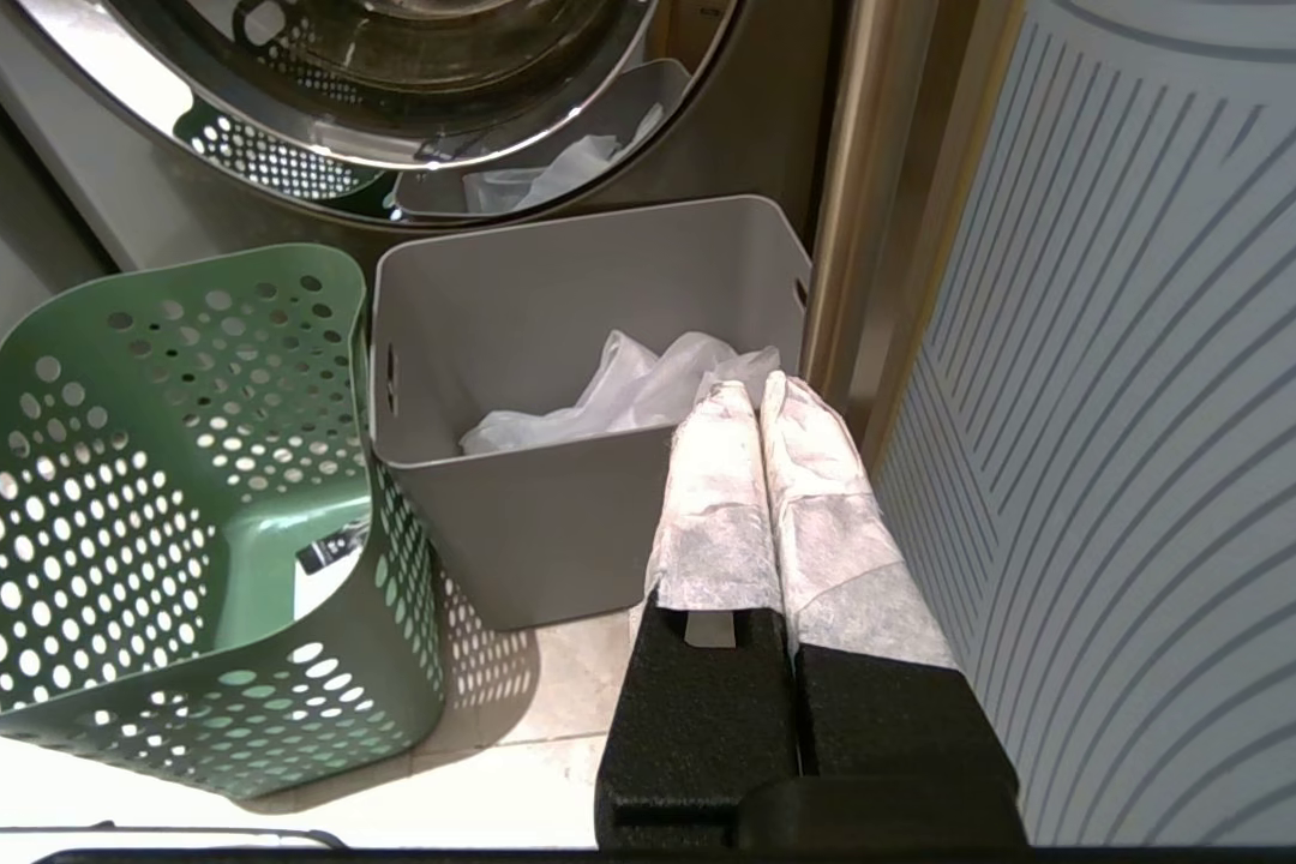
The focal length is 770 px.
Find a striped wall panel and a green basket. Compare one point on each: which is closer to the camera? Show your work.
Striped wall panel: pixel (1182, 420), depth ~ 21.7 cm
Green basket: pixel (162, 504), depth ~ 72.8 cm
Depths: 21.7 < 72.8
Closer to the camera: striped wall panel
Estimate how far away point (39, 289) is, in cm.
74.8
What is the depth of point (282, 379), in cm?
75.2
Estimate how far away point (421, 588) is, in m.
0.640
